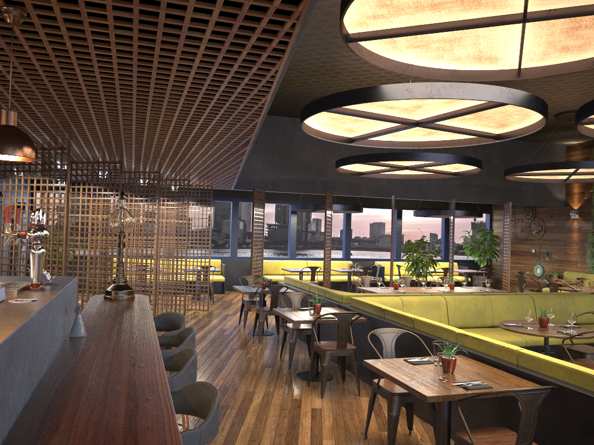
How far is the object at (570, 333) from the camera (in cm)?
539.6
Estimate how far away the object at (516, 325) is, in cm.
579.1
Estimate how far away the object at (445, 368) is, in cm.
347.8
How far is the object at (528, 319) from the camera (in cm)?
563.7
